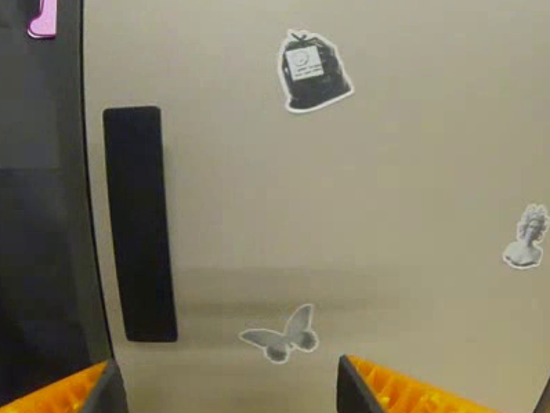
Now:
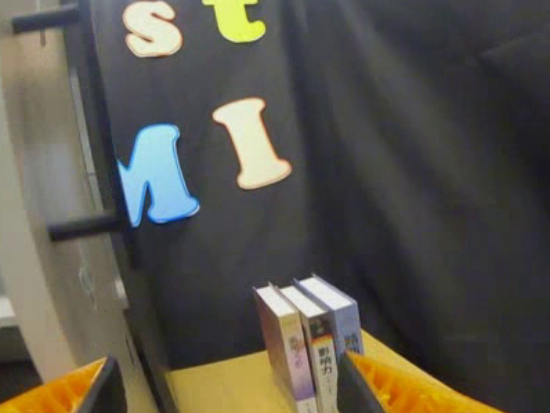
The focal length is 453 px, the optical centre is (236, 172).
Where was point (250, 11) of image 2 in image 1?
hidden
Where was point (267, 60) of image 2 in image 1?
hidden
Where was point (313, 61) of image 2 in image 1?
hidden
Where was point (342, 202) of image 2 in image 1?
hidden
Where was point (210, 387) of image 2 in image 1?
hidden
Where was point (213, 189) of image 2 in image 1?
hidden
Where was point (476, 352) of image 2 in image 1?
out of view
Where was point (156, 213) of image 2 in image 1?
hidden
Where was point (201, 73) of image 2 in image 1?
hidden
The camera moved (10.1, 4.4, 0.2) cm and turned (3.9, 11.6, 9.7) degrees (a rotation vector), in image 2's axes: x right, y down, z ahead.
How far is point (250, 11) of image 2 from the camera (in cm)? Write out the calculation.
In image 1: hidden, so can't triangulate
Estimated depth ≈ 149.9 cm
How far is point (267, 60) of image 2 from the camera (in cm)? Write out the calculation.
In image 1: hidden, so can't triangulate
Estimated depth ≈ 146.0 cm
